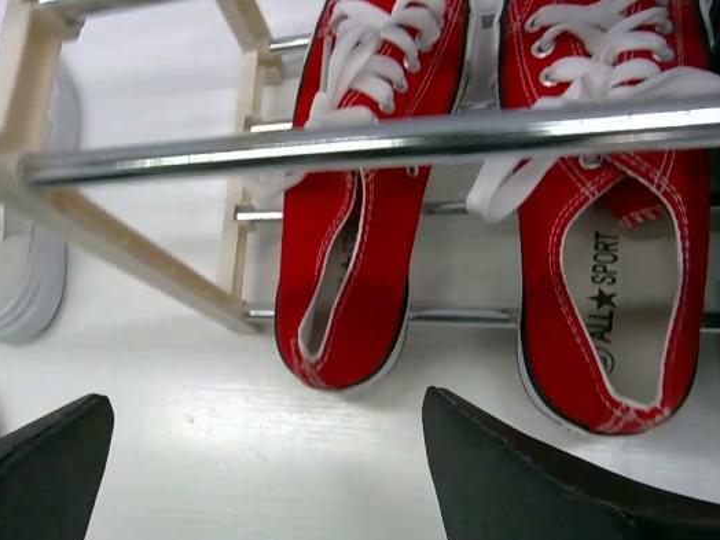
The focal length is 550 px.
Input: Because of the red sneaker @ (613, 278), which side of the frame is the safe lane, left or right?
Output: left
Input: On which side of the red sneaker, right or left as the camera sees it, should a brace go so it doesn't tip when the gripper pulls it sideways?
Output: left
